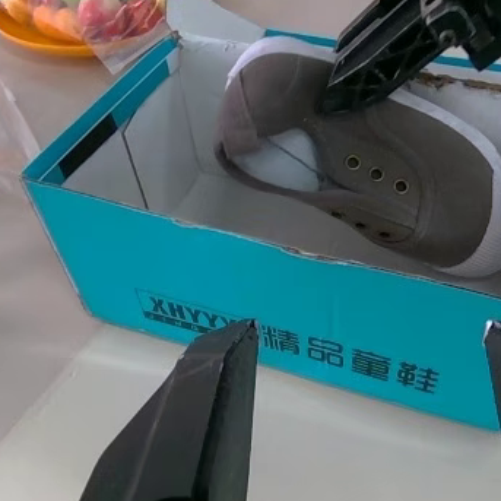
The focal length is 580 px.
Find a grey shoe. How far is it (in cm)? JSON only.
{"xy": [399, 168], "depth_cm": 26.3}
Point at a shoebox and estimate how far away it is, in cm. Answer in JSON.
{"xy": [174, 251], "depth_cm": 22.1}
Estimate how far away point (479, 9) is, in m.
0.205
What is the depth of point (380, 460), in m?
0.237
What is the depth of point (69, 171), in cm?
24.4
